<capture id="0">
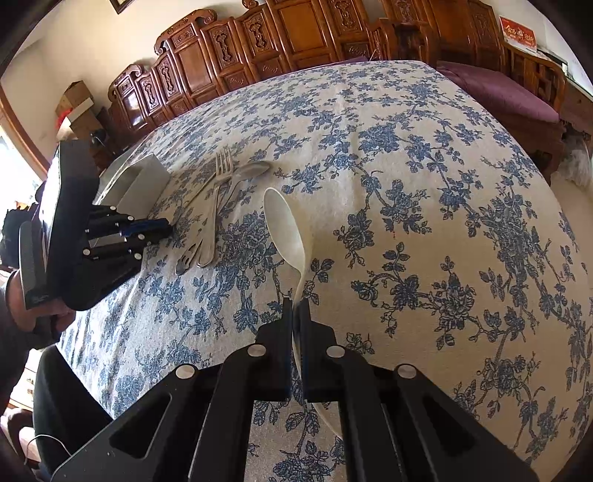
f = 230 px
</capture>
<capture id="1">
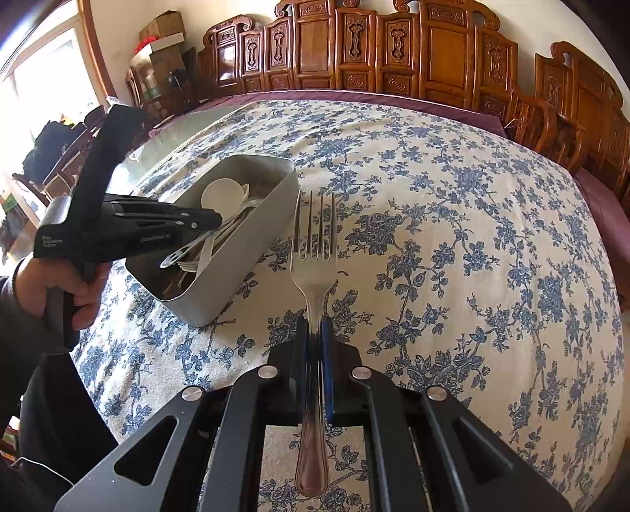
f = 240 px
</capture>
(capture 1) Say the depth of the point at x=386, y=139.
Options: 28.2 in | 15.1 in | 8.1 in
15.1 in

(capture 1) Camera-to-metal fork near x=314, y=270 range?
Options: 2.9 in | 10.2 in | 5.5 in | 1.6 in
5.5 in

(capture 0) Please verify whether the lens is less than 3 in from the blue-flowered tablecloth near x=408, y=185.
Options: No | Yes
No

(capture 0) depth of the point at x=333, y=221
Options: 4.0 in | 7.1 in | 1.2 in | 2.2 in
7.1 in

